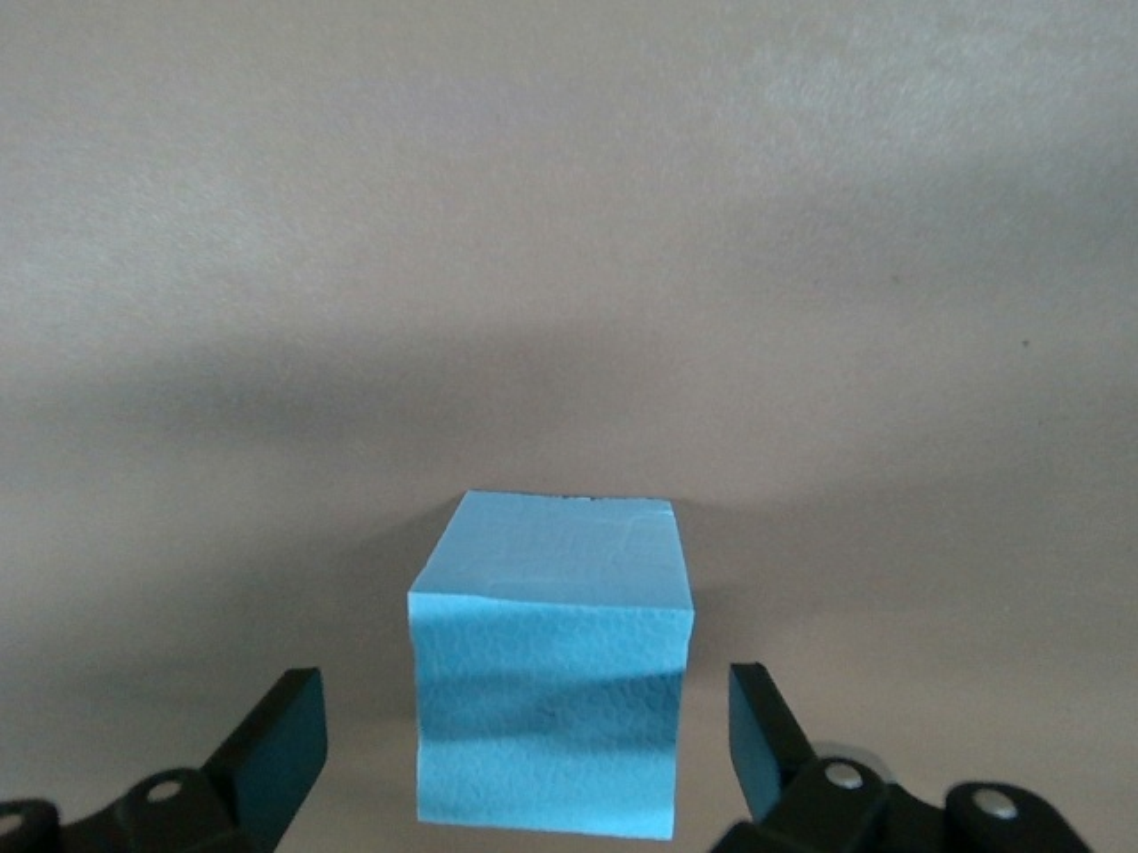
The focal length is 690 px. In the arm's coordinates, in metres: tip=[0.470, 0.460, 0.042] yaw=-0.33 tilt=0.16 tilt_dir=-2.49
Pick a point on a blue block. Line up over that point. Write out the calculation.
Blue block: at (546, 661)
Going straight down, the gripper lands at: (528, 679)
Error right in the image ≈ 0.006 m
Error up in the image ≈ 0.016 m
Image right, in the arm's axes = (cos(yaw), sin(yaw)) = (cos(-0.33), sin(-0.33)) = (0.946, -0.324)
Image up, in the arm's axes = (-sin(yaw), cos(yaw)) = (0.324, 0.946)
Move = error right × image right + error up × image up = 0.006 × (0.946, -0.324) + 0.016 × (0.324, 0.946) = (0.011, 0.013) m
New position = tip + move = (0.470, 0.460) + (0.011, 0.013) = (0.481, 0.473) m
Distance to move = √(0.011² + 0.013²) = 0.017 m
Lined up to begin with (within 0.02 m)? 0.017 < 0.02, so yes
